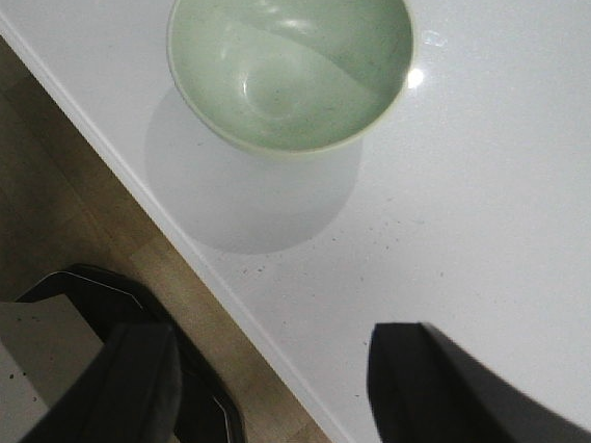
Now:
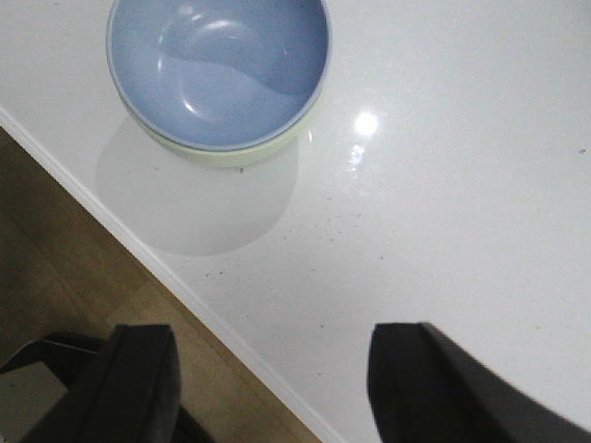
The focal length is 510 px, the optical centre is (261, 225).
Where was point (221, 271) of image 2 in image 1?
[263, 270]
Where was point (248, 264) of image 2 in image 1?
[293, 265]
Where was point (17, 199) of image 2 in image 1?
[47, 124]
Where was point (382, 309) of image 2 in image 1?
hidden
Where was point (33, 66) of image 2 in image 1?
[74, 11]
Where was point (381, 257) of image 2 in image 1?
[441, 273]
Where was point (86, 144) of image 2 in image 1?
[127, 109]
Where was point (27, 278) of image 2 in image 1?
[54, 206]
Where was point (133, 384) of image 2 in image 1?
on the gripper
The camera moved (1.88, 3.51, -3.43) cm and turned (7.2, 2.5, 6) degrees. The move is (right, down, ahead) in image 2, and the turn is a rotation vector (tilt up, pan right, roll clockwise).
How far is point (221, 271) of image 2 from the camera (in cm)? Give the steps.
Match in image 1: (263, 270)
Lens distortion: small
With the camera's turn undone = (263, 270) rotated by (-7.2, -2.5, -6) degrees = (249, 336)
Shift in y = 336 - 271 = 65 px
Pixels from centre = 336 - 225 = 111 px
Depth = (focal length × move down - pixels from centre × move ahead) / shift = (510 × 3.51 - 111 × (-3.43)) / 65 = (1790.1 - (-380.73)) / 65 = 2170.83 / 65 = 33.4 cm
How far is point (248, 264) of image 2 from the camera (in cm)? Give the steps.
Match in image 1: (293, 265)
Lens distortion: small
With the camera's turn undone = (293, 265) rotated by (-7.2, -2.5, -6) degrees = (279, 328)
Shift in y = 328 - 264 = 64 px
Pixels from centre = 328 - 225 = 103 px
Depth = (focal length × move down - pixels from centre × move ahead) / shift = (510 × 3.51 - 103 × (-3.43)) / 64 = (1790.1 - (-353.29)) / 64 = 2143.39 / 64 = 33.5 cm
